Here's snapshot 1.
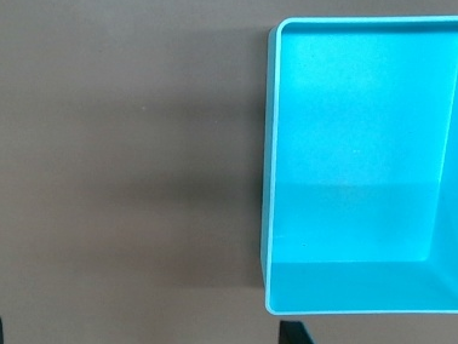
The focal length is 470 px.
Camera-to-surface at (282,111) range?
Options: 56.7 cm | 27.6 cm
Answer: 56.7 cm
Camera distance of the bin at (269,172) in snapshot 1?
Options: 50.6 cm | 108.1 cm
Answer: 50.6 cm
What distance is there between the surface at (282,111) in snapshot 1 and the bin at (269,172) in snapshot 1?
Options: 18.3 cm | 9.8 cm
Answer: 9.8 cm
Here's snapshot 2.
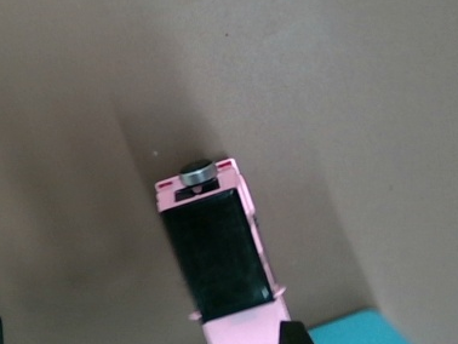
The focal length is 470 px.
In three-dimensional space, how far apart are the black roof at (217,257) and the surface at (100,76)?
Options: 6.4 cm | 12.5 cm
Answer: 12.5 cm
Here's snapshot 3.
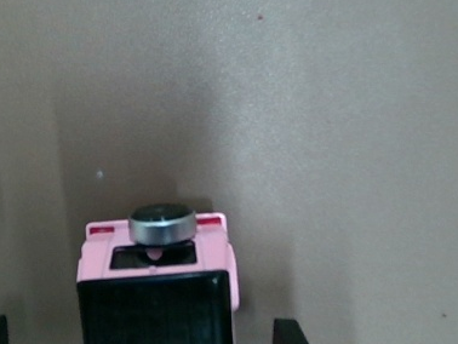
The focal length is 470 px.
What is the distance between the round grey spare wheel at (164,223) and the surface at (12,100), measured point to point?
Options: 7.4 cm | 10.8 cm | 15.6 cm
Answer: 7.4 cm
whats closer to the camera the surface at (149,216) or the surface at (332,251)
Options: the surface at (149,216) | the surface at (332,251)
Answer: the surface at (149,216)
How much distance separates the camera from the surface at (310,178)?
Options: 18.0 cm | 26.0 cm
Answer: 18.0 cm
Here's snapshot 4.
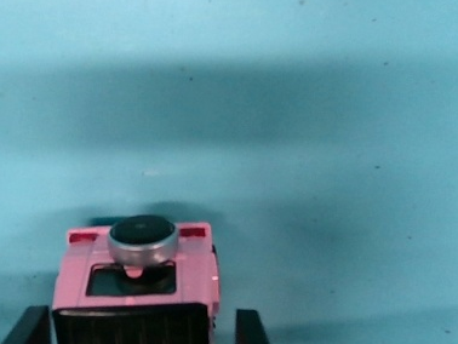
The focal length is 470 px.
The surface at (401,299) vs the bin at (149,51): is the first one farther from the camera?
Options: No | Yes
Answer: Yes
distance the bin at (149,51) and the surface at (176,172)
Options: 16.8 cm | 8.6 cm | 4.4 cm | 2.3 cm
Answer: 4.4 cm
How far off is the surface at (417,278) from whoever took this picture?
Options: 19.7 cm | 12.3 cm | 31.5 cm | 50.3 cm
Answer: 19.7 cm
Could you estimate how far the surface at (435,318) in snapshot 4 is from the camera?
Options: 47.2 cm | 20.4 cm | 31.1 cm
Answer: 20.4 cm
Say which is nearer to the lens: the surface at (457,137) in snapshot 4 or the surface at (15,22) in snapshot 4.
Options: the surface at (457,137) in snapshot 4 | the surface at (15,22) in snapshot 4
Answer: the surface at (15,22) in snapshot 4
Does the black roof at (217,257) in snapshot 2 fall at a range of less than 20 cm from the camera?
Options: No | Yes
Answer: No
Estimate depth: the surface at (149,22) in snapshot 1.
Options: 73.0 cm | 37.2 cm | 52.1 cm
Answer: 52.1 cm
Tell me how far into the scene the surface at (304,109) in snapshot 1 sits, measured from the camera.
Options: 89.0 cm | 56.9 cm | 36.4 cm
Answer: 56.9 cm
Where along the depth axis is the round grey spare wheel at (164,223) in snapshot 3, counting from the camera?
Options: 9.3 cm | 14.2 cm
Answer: 14.2 cm
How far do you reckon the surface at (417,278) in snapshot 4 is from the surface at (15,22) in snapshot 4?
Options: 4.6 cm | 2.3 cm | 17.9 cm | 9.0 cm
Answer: 17.9 cm
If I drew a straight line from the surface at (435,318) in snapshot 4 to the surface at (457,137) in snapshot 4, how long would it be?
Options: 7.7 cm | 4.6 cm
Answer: 7.7 cm
